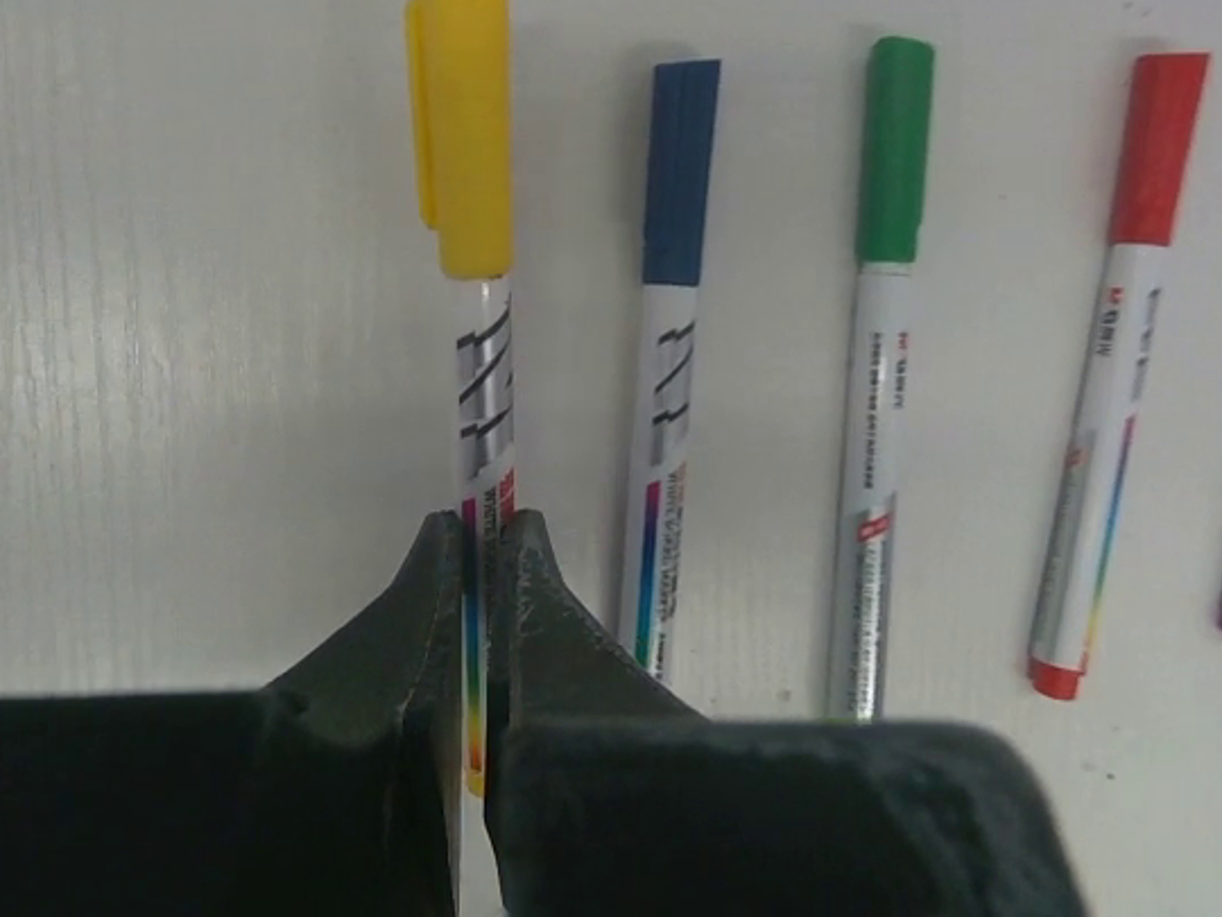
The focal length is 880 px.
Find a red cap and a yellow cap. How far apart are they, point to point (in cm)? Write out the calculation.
Red cap: pixel (1168, 80), depth ≈ 17.8 cm
Yellow cap: pixel (460, 12), depth ≈ 10.7 cm
Difference in the image plane ≈ 13.9 cm
Depth difference = 17.8 − 10.7 = 7.1 cm
Distance = √(difference in the image plane² + depth difference²) = √(13.9² + 7.1²) = 15.6 cm
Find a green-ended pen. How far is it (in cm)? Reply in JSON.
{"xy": [901, 62], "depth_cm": 16.3}
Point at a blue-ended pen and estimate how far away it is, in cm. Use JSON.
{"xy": [686, 89], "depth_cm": 15.3}
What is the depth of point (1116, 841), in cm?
21.0
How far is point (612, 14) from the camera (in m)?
0.159
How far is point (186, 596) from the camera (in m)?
0.153
